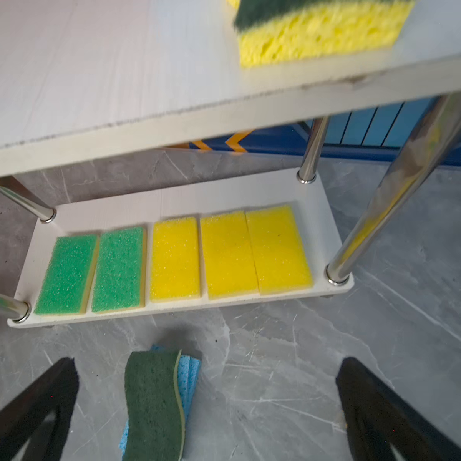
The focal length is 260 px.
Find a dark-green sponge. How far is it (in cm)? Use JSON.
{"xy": [151, 383], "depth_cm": 33.1}
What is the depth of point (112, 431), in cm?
35.9
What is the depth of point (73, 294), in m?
0.369
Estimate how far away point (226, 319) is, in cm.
40.4
